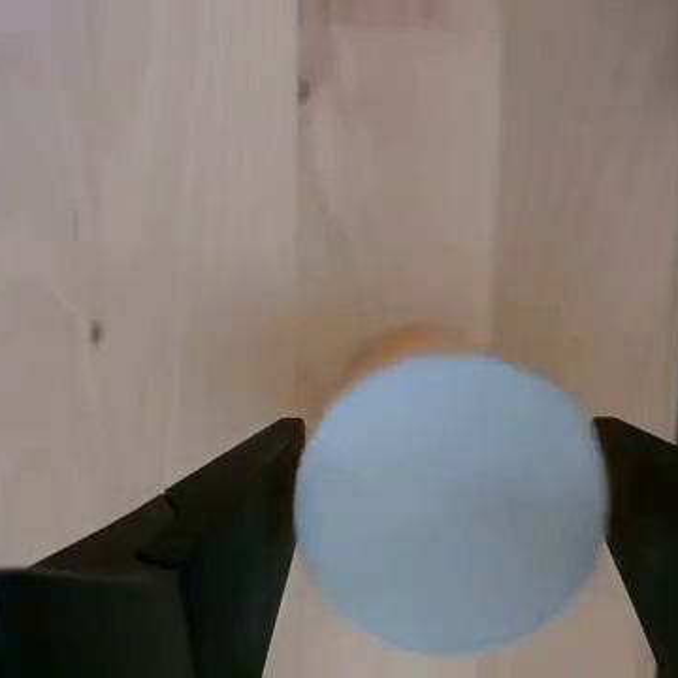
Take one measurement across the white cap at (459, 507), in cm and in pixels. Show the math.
True size: about 4.3 cm
Opposite edges: (308, 443), (594, 565)
Apparent size = sqrt((594 - 308)^2 + (565 - 443)^2) = 311 px
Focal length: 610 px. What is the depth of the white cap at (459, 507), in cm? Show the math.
Depth = focal length * true size / apparent size = 610 * 4.3 / 311 = 8.4 cm
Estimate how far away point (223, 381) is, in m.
0.148
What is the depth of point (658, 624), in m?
0.082
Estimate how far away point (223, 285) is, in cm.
14.5
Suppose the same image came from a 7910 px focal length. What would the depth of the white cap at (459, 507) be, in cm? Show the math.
Depth = focal length * true size / apparent size = 7910 * 4.3 / 311 = 109.4 cm
